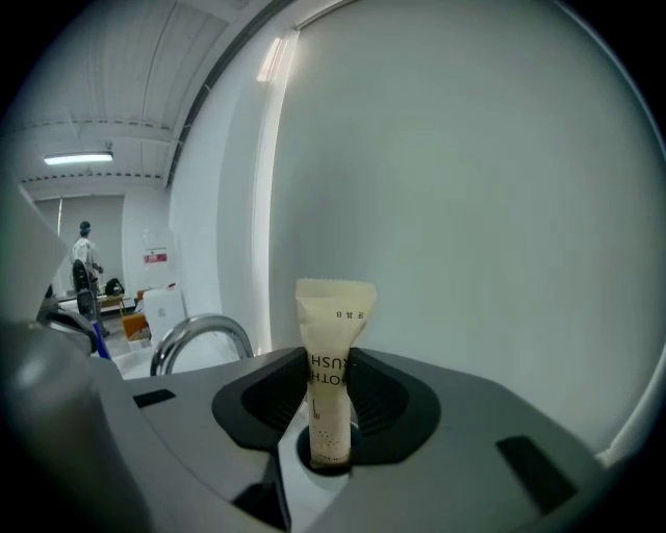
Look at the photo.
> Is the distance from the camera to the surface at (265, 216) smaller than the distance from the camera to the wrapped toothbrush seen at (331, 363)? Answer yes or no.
No
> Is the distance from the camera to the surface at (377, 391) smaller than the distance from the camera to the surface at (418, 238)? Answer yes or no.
Yes
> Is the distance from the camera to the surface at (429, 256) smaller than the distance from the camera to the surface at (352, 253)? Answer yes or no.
Yes
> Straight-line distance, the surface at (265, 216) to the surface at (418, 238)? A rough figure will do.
Around 441mm.
